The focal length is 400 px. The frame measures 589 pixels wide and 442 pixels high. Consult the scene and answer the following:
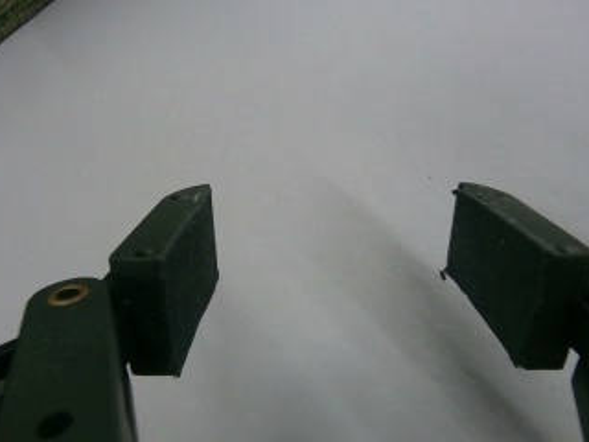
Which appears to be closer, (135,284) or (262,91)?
(135,284)

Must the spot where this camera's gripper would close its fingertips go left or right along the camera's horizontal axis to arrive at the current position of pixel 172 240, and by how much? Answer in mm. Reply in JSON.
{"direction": "left", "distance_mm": 35}

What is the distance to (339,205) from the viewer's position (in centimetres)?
15.4

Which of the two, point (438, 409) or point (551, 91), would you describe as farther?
point (551, 91)

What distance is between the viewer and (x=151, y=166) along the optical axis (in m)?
0.20

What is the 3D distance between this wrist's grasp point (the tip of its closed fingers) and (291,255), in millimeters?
41

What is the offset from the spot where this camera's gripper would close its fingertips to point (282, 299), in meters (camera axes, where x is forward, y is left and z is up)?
(0.032, 0.016, -0.022)

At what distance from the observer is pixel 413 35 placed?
179 mm

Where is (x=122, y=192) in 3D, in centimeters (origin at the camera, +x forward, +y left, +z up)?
(19.4, 8.2, 1.4)

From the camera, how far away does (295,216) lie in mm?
158

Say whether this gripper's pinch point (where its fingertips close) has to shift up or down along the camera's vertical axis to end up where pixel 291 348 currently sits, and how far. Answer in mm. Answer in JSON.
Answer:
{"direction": "down", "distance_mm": 36}

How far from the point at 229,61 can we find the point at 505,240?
0.582 ft

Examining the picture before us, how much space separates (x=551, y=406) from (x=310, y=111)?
0.451 feet

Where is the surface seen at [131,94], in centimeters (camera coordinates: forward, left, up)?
(22.7, 9.2, 7.1)

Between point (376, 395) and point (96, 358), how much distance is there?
8.8 centimetres

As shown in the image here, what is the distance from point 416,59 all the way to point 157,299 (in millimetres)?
152

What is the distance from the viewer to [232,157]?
18.1cm

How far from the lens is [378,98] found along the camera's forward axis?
0.555 ft

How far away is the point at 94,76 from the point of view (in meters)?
0.25

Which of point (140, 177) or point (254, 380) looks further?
point (140, 177)

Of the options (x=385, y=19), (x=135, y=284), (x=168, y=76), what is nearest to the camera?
(x=135, y=284)

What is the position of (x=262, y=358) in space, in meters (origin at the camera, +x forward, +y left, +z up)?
(0.136, 0.011, -0.046)

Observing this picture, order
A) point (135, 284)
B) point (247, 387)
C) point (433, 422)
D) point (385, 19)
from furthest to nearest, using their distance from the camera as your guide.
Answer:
point (385, 19)
point (247, 387)
point (433, 422)
point (135, 284)

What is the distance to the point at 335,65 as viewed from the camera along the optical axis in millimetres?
186

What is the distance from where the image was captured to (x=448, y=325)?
12.2 cm

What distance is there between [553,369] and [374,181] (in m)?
0.09

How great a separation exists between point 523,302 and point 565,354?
13mm
